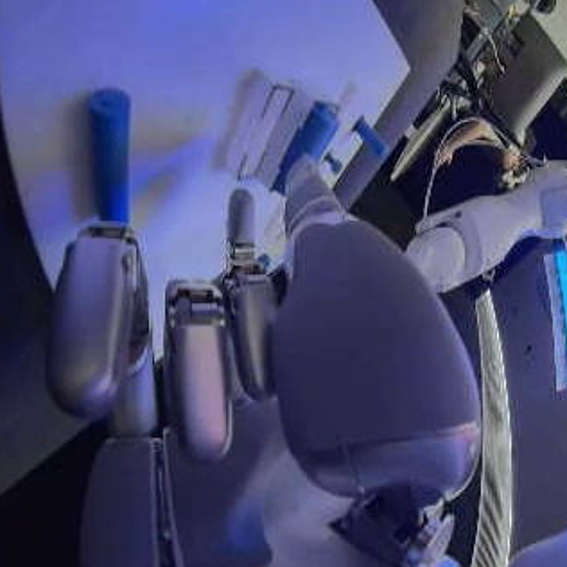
Is point x=277, y=160 or point x=174, y=52 the nearer one?
A: point x=277, y=160
B: point x=174, y=52
B
Less than 13cm between the lens and point x=85, y=139?
A: Yes
B: No
A
Say the depth of point x=200, y=76.
A: 5.6cm
B: 8.3cm
B
does point x=146, y=119 sit further than 4.6cm away from the lens
A: Yes
B: No
A
